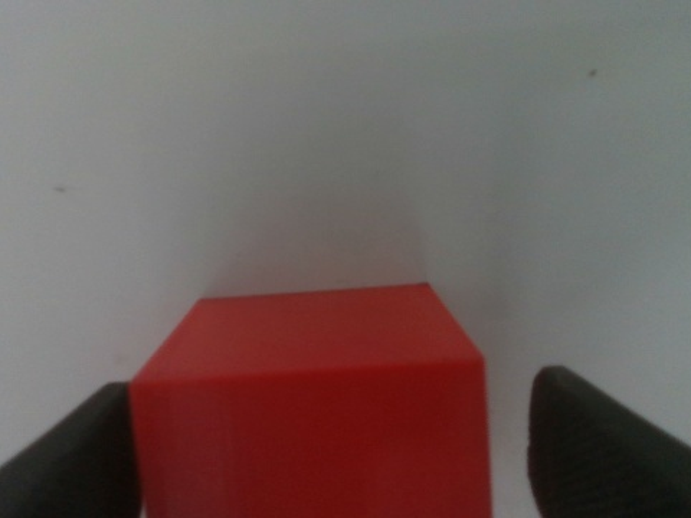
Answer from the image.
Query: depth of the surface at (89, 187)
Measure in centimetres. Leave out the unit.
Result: 13
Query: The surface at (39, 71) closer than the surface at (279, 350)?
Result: no
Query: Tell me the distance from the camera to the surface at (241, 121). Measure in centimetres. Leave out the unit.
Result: 13
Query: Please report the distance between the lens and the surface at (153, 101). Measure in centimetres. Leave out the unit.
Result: 13
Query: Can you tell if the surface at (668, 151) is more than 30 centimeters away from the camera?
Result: no
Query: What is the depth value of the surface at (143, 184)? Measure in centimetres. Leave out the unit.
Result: 13
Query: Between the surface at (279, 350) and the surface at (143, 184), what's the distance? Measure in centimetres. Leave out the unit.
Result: 5
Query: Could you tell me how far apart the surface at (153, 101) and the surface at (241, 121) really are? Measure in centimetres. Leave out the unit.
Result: 2
